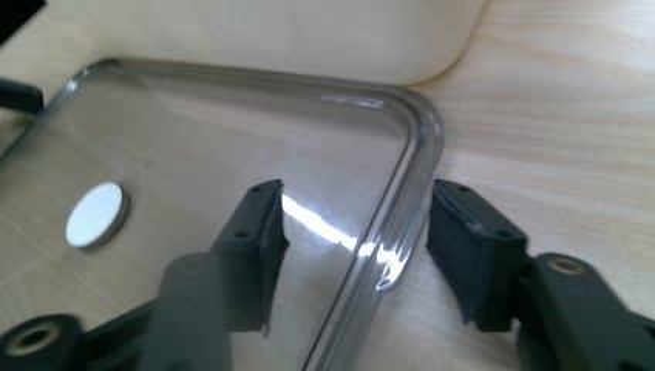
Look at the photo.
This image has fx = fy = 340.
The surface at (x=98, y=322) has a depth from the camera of 13.8cm.
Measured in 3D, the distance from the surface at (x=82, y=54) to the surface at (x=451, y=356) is 36.9cm.
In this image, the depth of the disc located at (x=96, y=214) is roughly 16.8cm.
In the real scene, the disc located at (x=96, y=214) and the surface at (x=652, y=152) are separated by 22.6cm, point to point.
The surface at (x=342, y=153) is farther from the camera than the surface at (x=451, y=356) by 4.8cm.
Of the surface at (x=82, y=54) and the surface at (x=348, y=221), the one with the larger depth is the surface at (x=82, y=54).
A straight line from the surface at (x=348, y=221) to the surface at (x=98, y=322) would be 11.2cm long.
